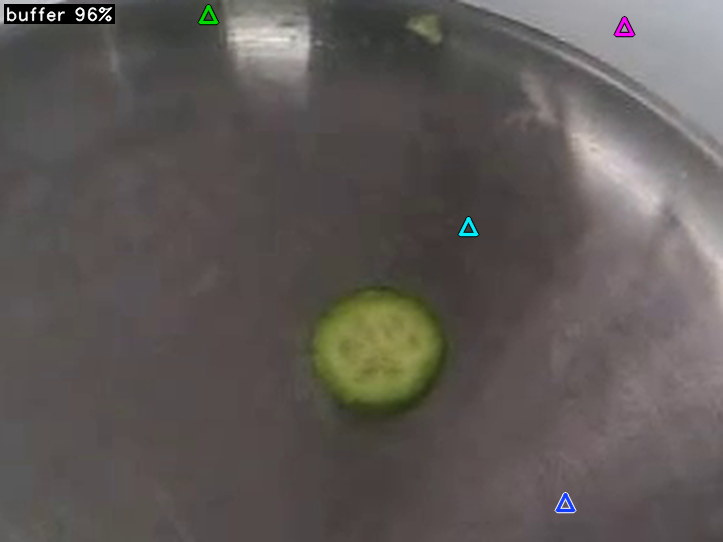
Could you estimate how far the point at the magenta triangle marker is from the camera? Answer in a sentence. From the look of it, the point at the magenta triangle marker is 299 mm from the camera.
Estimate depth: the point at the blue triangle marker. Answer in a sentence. The distance from the camera to the point at the blue triangle marker is 259 mm.
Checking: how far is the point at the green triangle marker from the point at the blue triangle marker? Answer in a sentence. Measured point to point, the point at the green triangle marker and the point at the blue triangle marker are 125 mm apart.
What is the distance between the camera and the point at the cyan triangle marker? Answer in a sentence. In camera coordinates, the point at the cyan triangle marker has a depth of 270 mm.
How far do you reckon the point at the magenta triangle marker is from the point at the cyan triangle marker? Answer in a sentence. The distance from the point at the magenta triangle marker to the point at the cyan triangle marker is 69 mm.
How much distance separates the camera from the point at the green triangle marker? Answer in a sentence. The z-distance from the camera to the point at the green triangle marker is 262 mm.
